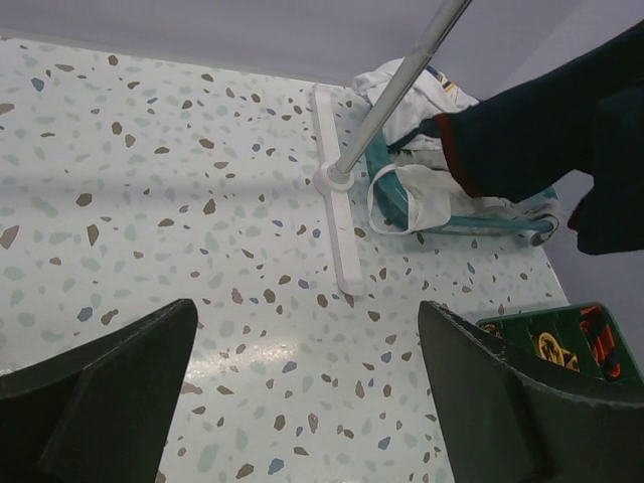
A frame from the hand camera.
I'm wondering how far point (244, 391) is from point (145, 375). Report lengths in cm.
35.1 cm
Is the camera more than 23 cm away from point (73, 279)? Reply YES or NO.
YES
I want to know how far point (373, 57) is from the camera. Report lengths in cm.
73.4 cm
Estimate depth: point (394, 288). Report lengths in cm.
57.4 cm
From the camera's point of view, is point (145, 375) more than 20 cm away? Reply YES or NO.
NO
